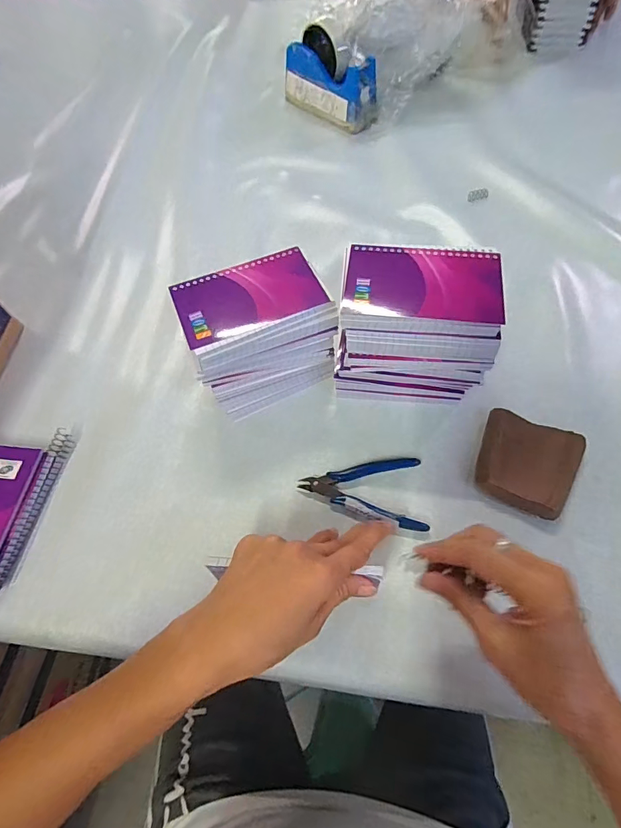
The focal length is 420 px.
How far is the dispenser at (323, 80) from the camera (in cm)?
65.9
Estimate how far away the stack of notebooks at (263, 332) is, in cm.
42.4
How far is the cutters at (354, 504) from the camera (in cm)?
40.3
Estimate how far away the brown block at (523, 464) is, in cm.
40.2
